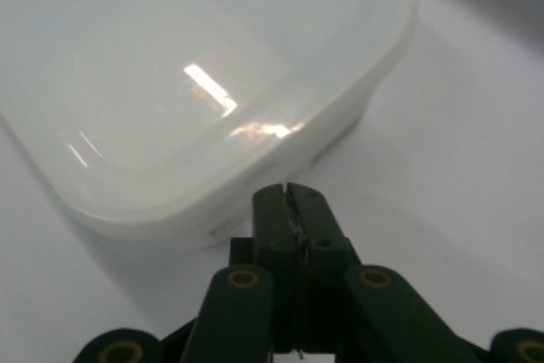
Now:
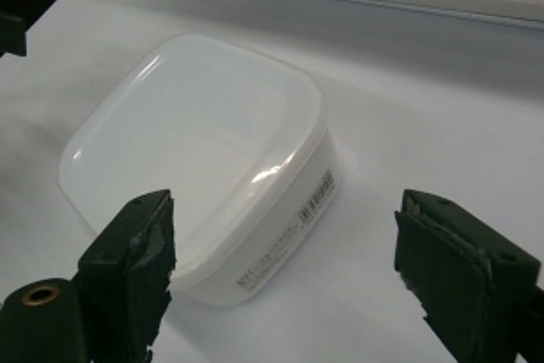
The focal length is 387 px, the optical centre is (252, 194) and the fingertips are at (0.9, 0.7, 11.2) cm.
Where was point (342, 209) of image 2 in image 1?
[351, 155]
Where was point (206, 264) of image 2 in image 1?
[184, 215]
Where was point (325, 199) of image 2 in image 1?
[342, 141]
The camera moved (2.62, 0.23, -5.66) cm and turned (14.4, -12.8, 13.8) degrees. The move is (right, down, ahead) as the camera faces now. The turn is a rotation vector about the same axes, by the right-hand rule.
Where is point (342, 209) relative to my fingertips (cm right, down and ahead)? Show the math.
Match in image 1: (351, 155)
Lens distortion: small
Corrected for the turn = (351, 155) rotated by (-14.4, 12.8, -13.8) degrees = (448, 217)
Shift in x = 448 - 342 = 106 px
Pixels from centre = 448 - 252 = 196 px
Depth = (focal length * move right - pixels from centre * move ahead) / shift = (387 * 2.62 - 196 * (-5.66)) / 106 = (1013.94 - (-1109.36)) / 106 = 2123.3 / 106 = 20.0 cm
Right of the camera = (x - centre x) * depth / focal length = (342 - 252) * 20.0 / 387 = 4.7 cm
Down from the camera = (y - centre y) * depth / focal length = (209 - 194) * 20.0 / 387 = 0.8 cm
Offset = (right, down, depth) - fingertips = (4.7, 0.8, 20.0) - (0.9, 0.7, 11.2) = (3.8, 0.1, 8.8) cm
Would the fingertips close on that exact spot? no
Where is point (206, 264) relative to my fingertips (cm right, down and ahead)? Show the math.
Match in image 1: (184, 215)
Lens distortion: small
Corrected for the turn = (184, 215) rotated by (-14.4, 12.8, -13.8) degrees = (289, 321)
Shift in x = 289 - 206 = 83 px
Pixels from centre = 289 - 252 = 37 px
Depth = (focal length * move right - pixels from centre * move ahead) / shift = (387 * 2.62 - 37 * (-5.66)) / 83 = (1013.94 - (-209.42)) / 83 = 1223.36 / 83 = 14.7 cm
Right of the camera = (x - centre x) * depth / focal length = (206 - 252) * 14.7 / 387 = -1.7 cm
Down from the camera = (y - centre y) * depth / focal length = (264 - 194) * 14.7 / 387 = 2.7 cm
Offset = (right, down, depth) - fingertips = (-1.7, 2.7, 14.7) - (0.9, 0.7, 11.2) = (-2.6, 2.0, 3.5) cm
Would the fingertips close on that exact spot? no
